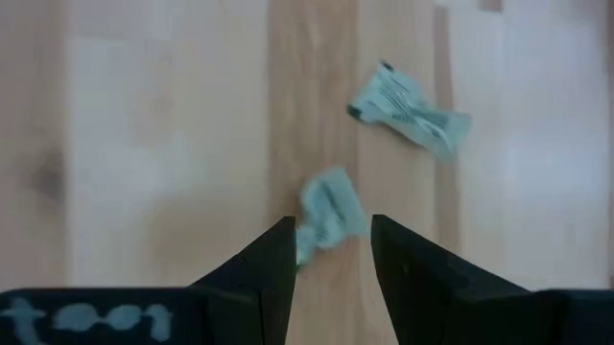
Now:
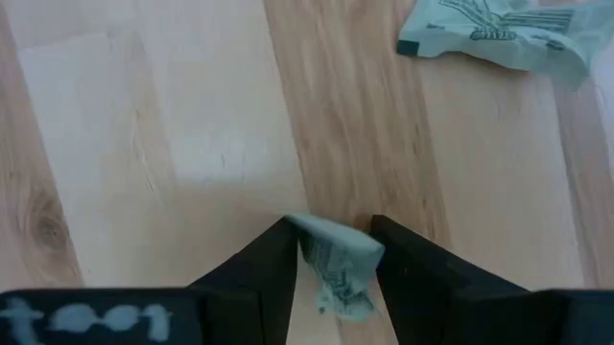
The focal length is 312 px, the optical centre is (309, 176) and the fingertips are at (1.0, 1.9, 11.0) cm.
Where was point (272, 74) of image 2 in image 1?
[265, 106]
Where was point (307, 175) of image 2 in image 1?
[272, 179]
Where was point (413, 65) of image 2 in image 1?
[355, 124]
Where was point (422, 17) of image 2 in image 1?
[366, 96]
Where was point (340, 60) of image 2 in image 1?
[311, 108]
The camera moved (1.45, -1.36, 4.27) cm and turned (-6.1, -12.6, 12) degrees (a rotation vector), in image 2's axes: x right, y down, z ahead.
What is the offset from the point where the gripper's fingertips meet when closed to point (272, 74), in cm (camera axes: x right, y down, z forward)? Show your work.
Match in image 1: (265, 106)
Lens distortion: small
Corrected for the turn = (265, 106) rotated by (6.1, 12.6, -12) degrees = (316, 75)
Parallax in x = 316 − 272 = 44 px
Pixels from centre = 316 − 309 = 7 px
Depth = (focal length × move right − pixels from centre × move ahead) ÷ parallax = (312 × 1.45 − 7 × 4.27) ÷ 44 = (452.4 − 29.89) ÷ 44 = 422.51 ÷ 44 = 9.6 cm
Right of the camera = (x − centre x) × depth ÷ focal length = (272 − 309) × 9.6 ÷ 312 = -1.1 cm
Down from the camera = (y − centre y) × depth ÷ focal length = (74 − 176) × 9.6 ÷ 312 = -3.1 cm
Offset = (right, down, depth) − fingertips = (-1.1, -3.1, 9.6) − (1.0, 1.9, 11.0) = (-2.1, -5.0, -1.4) cm
Would the fingertips close on that exact spot? no
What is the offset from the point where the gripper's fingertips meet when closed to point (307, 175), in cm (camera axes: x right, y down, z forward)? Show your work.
Match in image 1: (272, 179)
Lens distortion: small
Corrected for the turn = (272, 179) rotated by (6.1, 12.6, -12) degrees = (338, 146)
Parallax in x = 338 − 307 = 31 px
Pixels from centre = 338 − 309 = 29 px
Depth = (focal length × move right − pixels from centre × move ahead) ÷ parallax = (312 × 1.45 − 29 × 4.27) ÷ 31 = (452.4 − 123.83) ÷ 31 = 328.57 ÷ 31 = 10.6 cm
Right of the camera = (x − centre x) × depth ÷ focal length = (307 − 309) × 10.6 ÷ 312 = -0.1 cm
Down from the camera = (y − centre y) × depth ÷ focal length = (175 − 176) × 10.6 ÷ 312 = 0.0 cm
Offset = (right, down, depth) − fingertips = (-0.1, 0.0, 10.6) − (1.0, 1.9, 11.0) = (-1.1, -1.9, -0.4) cm
Would the fingertips close on that exact spot? no
